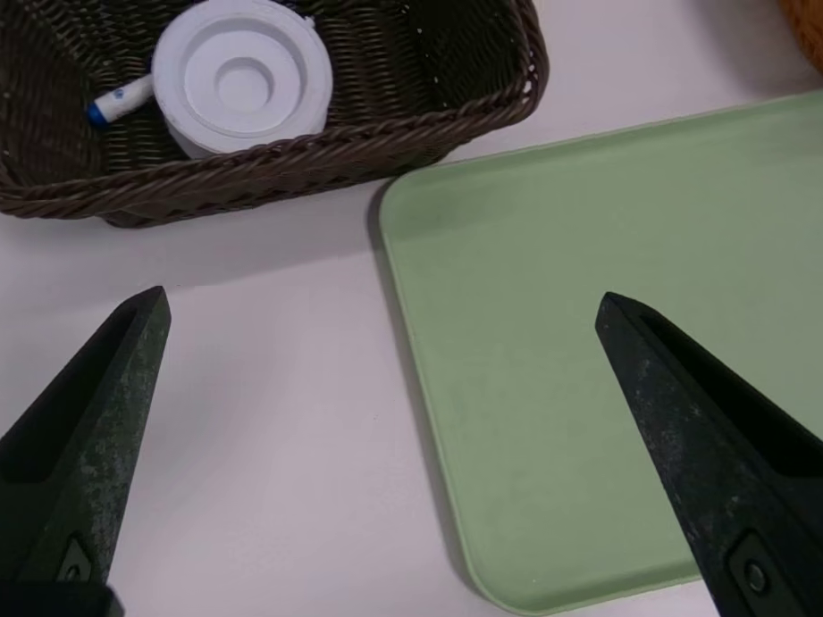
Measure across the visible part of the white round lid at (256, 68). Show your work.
Actual size ~ 10.8 cm
Edge pixels: (154, 90), (328, 53)
Size in the image = sqrt((328 - 154)**2 + (90 - 53)**2) = 178 px
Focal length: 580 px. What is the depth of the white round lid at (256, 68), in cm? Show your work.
Distance = focal length * actual size / size in the image = 580 * 10.8 / 178 = 35.2 cm
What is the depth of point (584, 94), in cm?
40.4
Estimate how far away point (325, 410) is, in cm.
34.3
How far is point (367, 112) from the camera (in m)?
0.390
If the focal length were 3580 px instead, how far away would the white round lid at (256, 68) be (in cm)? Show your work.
Distance = focal length * actual size / size in the image = 3580 * 10.8 / 178 = 217.2 cm
